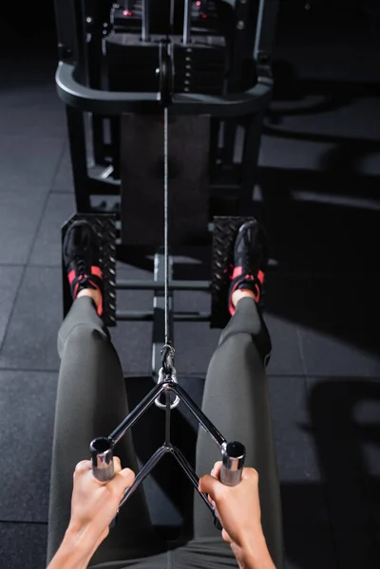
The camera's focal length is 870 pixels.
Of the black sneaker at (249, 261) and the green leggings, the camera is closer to the green leggings.
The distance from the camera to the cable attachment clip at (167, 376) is 1.4 m.
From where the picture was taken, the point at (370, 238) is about 3.0 m away.
